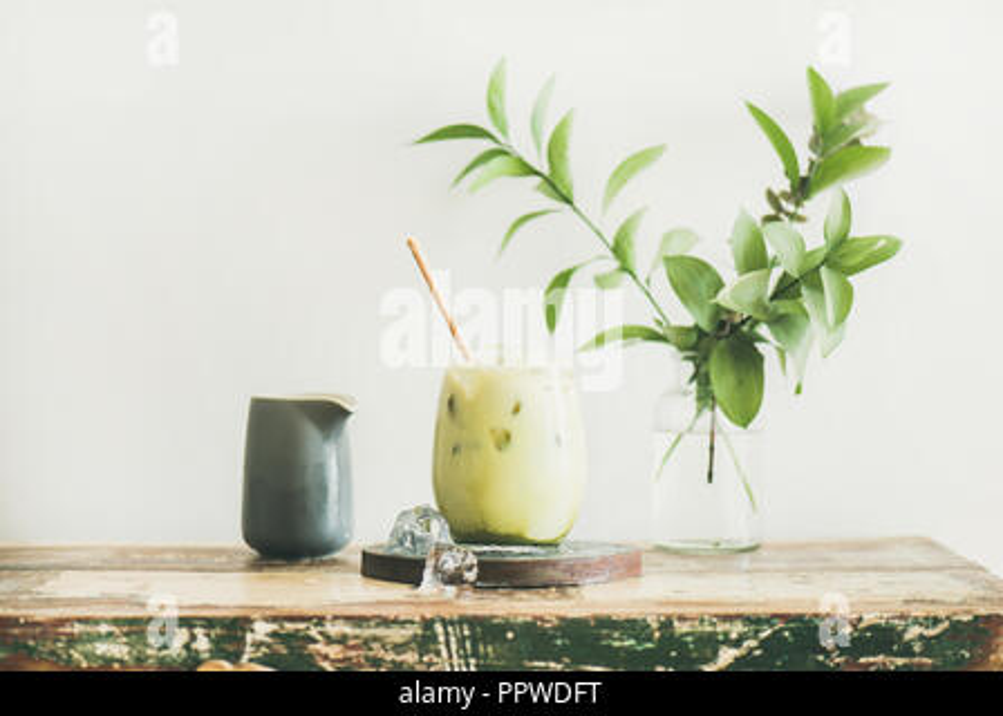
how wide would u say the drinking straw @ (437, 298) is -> The drinking straw @ (437, 298): about 0.5 centimetres.
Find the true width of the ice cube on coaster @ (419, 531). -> Around 3.6 centimetres across.
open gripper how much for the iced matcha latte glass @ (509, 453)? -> About 8.3 centimetres.
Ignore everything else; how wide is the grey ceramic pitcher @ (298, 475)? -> Something like 6.3 centimetres.
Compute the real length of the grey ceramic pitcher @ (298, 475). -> I make the grey ceramic pitcher @ (298, 475) about 9.7 centimetres.
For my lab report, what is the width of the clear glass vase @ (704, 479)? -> The clear glass vase @ (704, 479): about 6.8 centimetres.
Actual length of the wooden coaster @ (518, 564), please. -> I'd say 15.2 centimetres.
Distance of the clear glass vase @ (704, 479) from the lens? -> It's 112.7 centimetres away.
